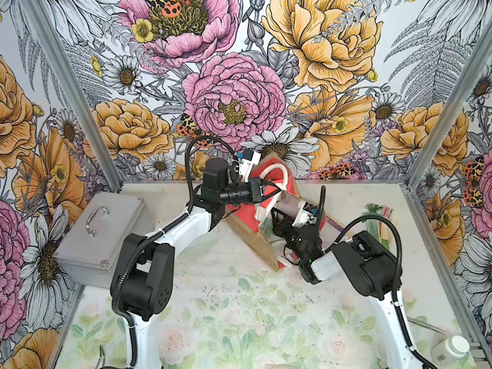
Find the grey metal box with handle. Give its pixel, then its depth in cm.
(114, 218), 92.4 cm
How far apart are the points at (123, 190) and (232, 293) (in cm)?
63.2
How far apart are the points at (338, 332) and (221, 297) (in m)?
0.347
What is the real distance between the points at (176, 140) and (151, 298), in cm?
72.5
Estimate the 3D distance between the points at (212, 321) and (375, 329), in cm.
45.8
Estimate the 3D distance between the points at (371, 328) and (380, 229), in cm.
35.2
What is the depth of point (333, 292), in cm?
93.8
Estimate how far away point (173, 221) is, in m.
0.623
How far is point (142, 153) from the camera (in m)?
1.169
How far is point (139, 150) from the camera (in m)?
1.162
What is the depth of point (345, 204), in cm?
116.6
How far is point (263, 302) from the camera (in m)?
0.919
